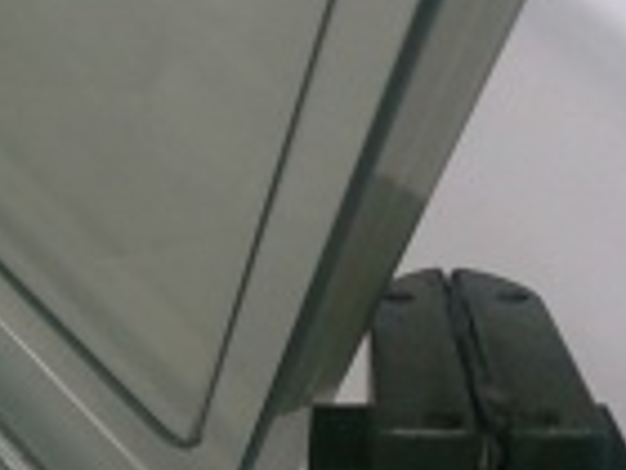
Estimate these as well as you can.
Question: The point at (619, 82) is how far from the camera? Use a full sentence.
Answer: The point at (619, 82) is at a depth of 19.4 centimeters.

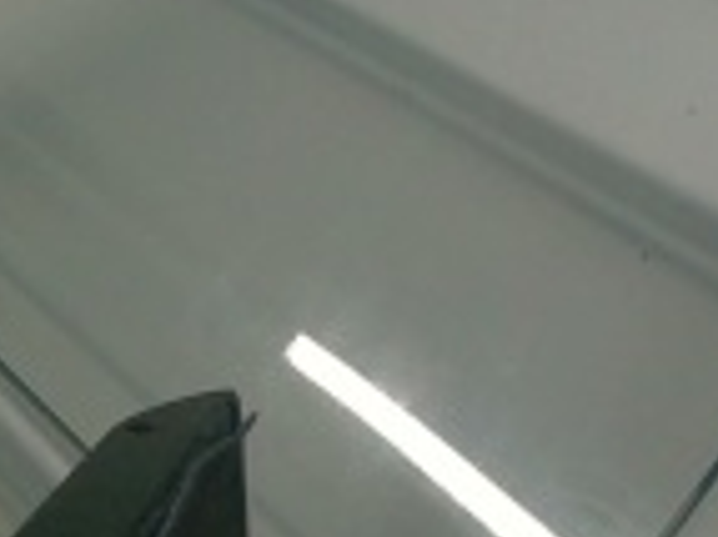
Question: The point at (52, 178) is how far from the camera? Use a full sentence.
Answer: The point at (52, 178) is at a depth of 21.1 centimeters.

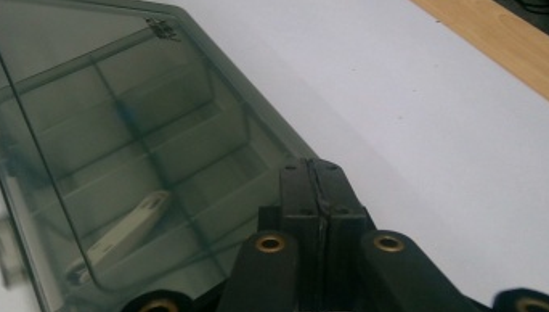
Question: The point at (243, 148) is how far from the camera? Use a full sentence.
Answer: The point at (243, 148) is at a depth of 24.0 centimeters.

